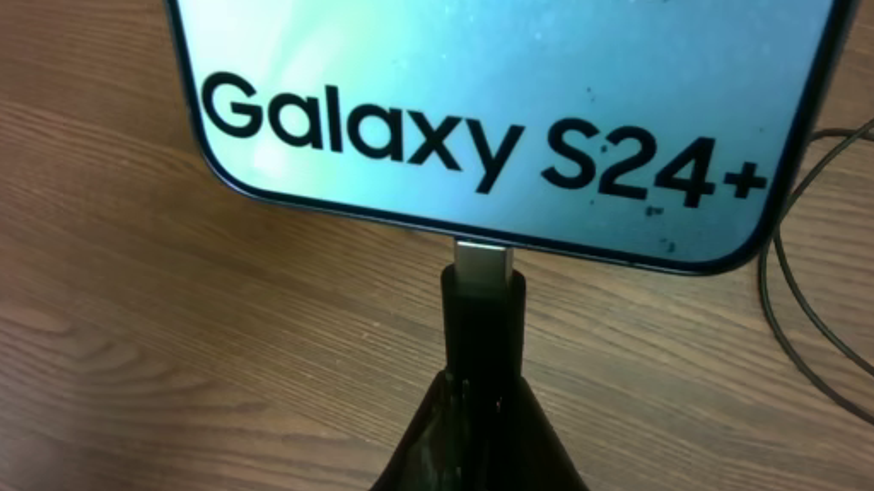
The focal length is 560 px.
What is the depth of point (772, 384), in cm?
36.5
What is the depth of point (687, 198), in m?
0.063
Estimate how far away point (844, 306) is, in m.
0.371
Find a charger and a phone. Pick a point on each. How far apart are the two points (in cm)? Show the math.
Charger: pixel (480, 304), depth ≈ 8.7 cm
Phone: pixel (501, 31), depth ≈ 6.0 cm
Offset across the image ≈ 3.5 cm
Depth offset = 8.7 - 6.0 = 2.7 cm
Total distance = √(offset across the image² + depth offset²) = √(3.5² + 2.7²) = 4.4 cm
